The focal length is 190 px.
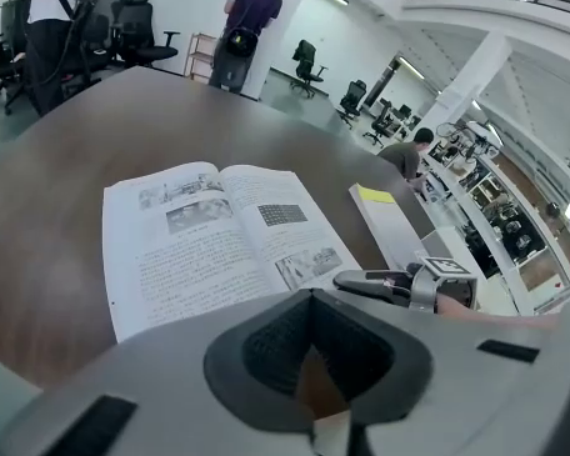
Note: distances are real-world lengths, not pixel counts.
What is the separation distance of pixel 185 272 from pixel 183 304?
34 millimetres

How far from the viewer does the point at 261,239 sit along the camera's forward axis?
10.39 inches

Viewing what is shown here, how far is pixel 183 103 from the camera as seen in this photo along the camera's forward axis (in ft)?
1.35

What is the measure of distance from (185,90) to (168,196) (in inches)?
17.64

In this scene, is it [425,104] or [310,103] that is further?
[425,104]

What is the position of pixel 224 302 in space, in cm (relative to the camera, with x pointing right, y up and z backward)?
(-6.5, -8.1, -19.9)

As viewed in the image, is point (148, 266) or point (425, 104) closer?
point (148, 266)

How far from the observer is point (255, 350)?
70 millimetres

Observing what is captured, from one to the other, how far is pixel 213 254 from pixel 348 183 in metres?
0.42

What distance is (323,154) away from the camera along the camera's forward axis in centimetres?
54.5

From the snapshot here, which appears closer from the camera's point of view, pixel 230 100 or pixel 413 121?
pixel 230 100

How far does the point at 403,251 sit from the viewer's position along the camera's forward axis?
0.41m

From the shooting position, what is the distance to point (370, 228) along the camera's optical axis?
0.42m

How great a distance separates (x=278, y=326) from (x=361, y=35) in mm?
5622

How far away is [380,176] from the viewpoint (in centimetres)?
63.8

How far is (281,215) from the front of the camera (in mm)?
314

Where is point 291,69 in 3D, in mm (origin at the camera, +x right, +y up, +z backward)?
(77, 3768, -3556)

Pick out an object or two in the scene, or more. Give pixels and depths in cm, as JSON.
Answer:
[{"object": "book", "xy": [216, 232], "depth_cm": 23.6}]
